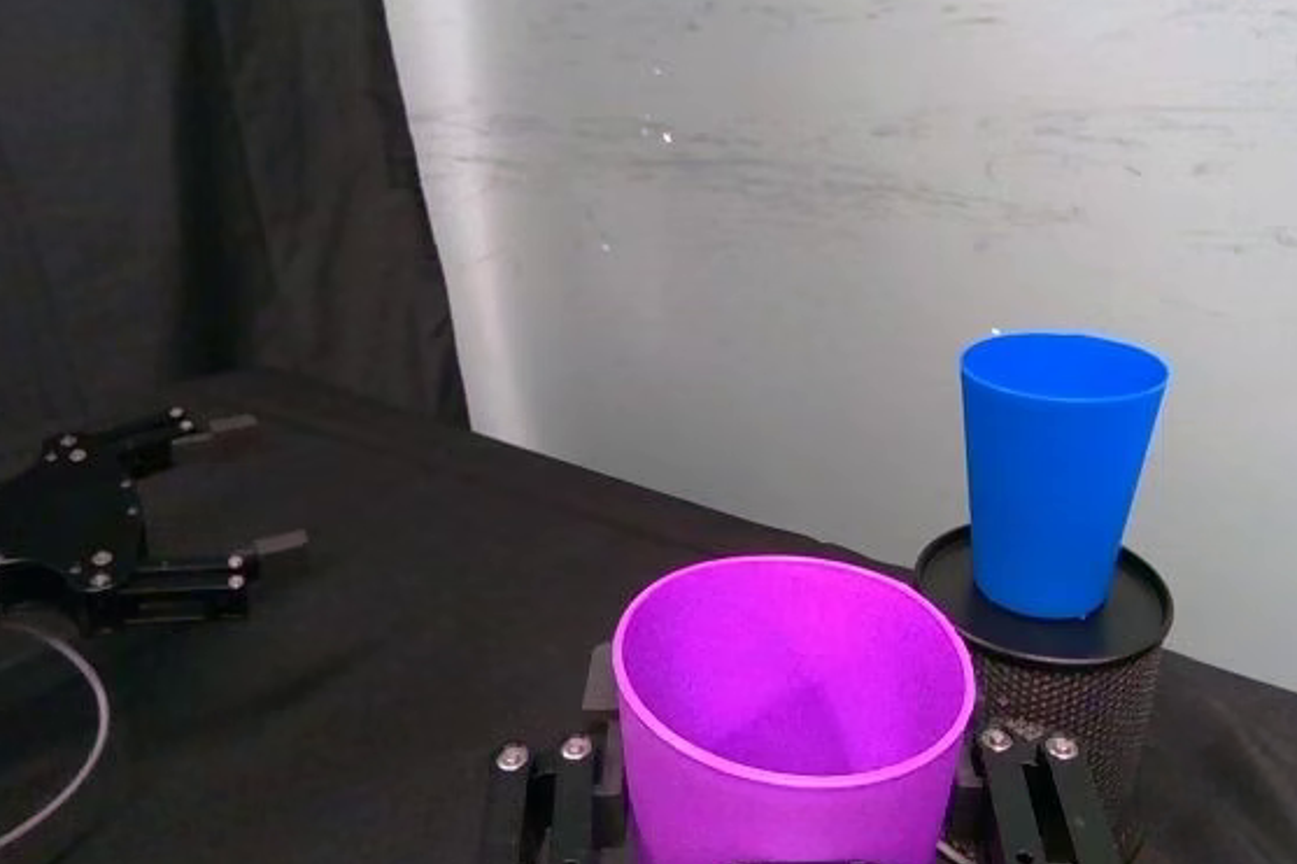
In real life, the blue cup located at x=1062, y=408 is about 3.8 inches long.
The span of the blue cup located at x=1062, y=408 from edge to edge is 2.0 inches.
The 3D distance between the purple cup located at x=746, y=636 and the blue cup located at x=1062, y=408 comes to 5.6 inches.
